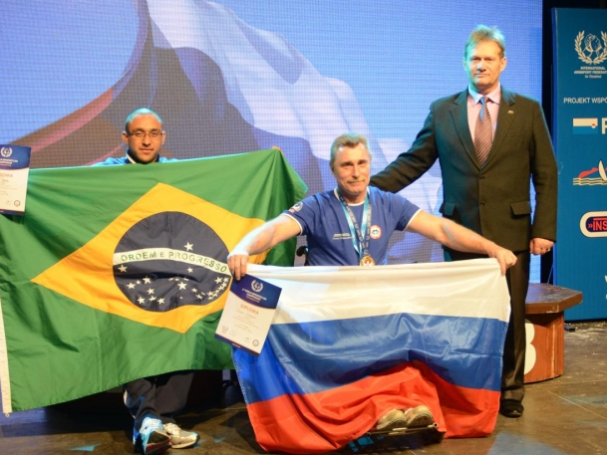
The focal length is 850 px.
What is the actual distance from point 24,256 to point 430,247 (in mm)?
2892

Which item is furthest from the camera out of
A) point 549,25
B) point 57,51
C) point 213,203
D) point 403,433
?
point 549,25

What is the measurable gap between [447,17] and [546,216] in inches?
87.0

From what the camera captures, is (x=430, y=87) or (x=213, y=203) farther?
(x=430, y=87)

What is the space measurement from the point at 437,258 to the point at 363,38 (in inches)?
59.4

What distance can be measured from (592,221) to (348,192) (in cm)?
273

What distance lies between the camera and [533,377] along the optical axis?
4.15m

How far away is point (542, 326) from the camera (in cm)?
416

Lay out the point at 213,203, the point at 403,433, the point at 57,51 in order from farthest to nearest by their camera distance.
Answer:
the point at 57,51 > the point at 213,203 > the point at 403,433

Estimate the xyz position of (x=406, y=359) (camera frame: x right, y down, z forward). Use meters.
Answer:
(0.39, 0.50, 3.22)

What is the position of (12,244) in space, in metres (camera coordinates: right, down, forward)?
(-1.16, 0.07, 3.42)

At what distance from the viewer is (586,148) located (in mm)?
5476

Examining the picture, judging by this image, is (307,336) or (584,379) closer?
(307,336)

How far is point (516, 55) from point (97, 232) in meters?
3.32

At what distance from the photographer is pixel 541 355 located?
4164mm

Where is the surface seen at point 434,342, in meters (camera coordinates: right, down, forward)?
(0.50, 0.44, 3.25)

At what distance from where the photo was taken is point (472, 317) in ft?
10.9

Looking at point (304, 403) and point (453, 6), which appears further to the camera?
point (453, 6)

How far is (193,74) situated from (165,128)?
364 millimetres

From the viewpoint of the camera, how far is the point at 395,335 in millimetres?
3220

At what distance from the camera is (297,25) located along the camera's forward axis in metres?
5.18

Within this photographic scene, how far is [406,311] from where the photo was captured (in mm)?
3262

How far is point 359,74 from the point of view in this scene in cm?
530
